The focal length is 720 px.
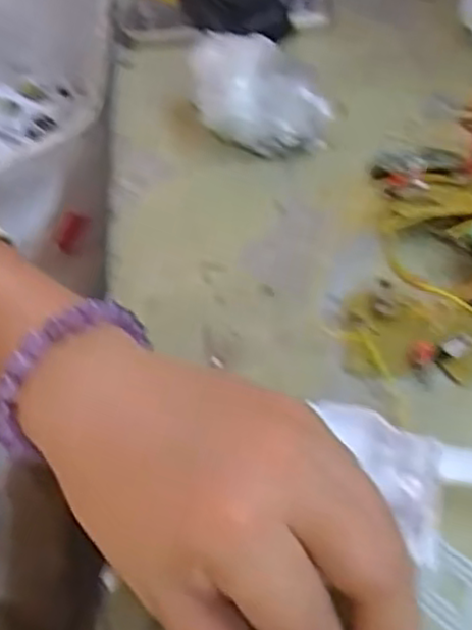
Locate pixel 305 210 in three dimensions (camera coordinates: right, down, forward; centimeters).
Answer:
(3.7, -5.6, 37.6)

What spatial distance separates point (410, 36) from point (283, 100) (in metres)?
0.141

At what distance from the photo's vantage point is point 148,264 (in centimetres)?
36.0

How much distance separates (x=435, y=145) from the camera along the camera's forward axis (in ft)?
1.304

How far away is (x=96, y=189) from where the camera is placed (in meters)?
0.543

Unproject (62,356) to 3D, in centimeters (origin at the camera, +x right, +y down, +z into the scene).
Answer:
(-5.8, 1.3, 24.5)

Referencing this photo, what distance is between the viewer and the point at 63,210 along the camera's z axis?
21.81 inches

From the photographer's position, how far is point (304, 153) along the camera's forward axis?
408 mm

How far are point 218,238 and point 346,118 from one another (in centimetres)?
12.3

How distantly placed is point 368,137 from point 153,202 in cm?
13.2

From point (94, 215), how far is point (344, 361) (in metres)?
0.305

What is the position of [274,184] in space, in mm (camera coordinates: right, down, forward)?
(22, -74, 394)

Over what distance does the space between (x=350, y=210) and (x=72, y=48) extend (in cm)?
46.4

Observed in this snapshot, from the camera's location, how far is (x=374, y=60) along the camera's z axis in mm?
469

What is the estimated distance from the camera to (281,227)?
0.368 metres

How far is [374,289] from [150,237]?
121 mm

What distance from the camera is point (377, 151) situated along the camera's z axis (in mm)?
405

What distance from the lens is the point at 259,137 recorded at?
399 mm
